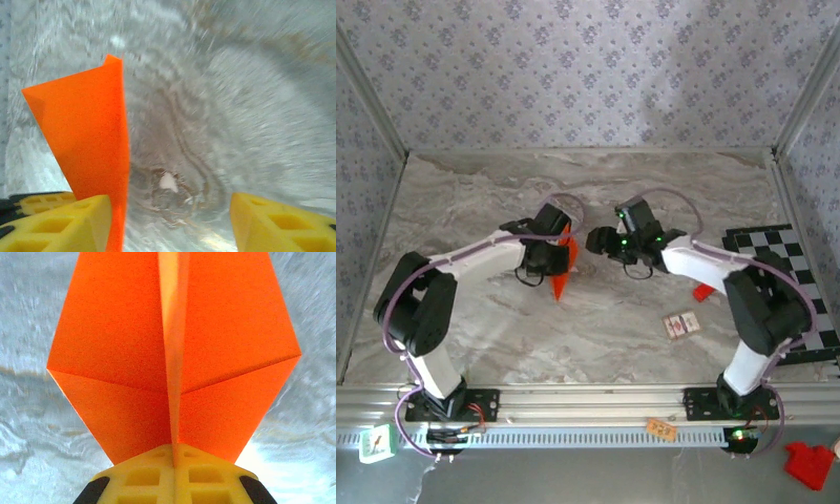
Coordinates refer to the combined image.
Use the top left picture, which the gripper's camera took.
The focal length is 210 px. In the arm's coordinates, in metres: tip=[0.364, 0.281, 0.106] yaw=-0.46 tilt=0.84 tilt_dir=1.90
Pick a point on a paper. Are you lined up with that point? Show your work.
Paper: pixel (84, 131)
Going straight down, the gripper lands at: (237, 180)
Gap right in the picture ≈ -0.080 m
Gap up in the picture ≈ 0.038 m
Picture right, in the arm's axes = (cos(yaw), sin(yaw)) = (cos(-0.46), sin(-0.46)) = (0.896, -0.444)
Picture up, in the arm's axes = (-sin(yaw), cos(yaw)) = (0.444, 0.896)
Move = gap right × picture right + gap up × picture up = -0.080 × (0.896, -0.444) + 0.038 × (0.444, 0.896) = (-0.055, 0.070) m
New position = tip + move = (0.364, 0.281) + (-0.055, 0.070) = (0.309, 0.351) m
Distance to move = √((-0.055)² + 0.070²) = 0.089 m
Lined up (within 0.02 m)? 0.089 ≥ 0.02, so no
